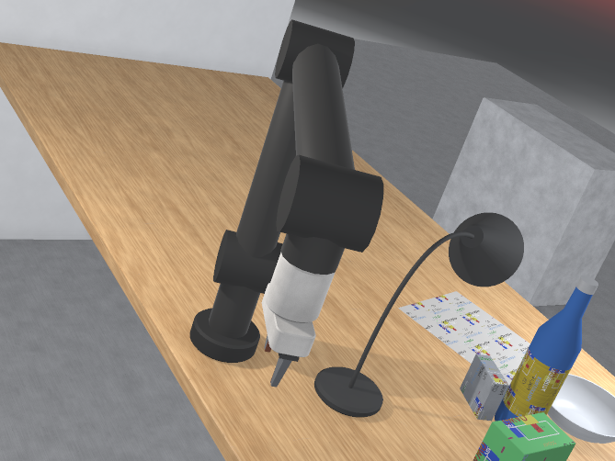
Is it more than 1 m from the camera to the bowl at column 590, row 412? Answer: Yes.
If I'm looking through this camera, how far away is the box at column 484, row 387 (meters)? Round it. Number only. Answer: 1.5
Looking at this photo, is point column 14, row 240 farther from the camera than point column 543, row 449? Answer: Yes.
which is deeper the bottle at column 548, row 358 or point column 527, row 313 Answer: point column 527, row 313
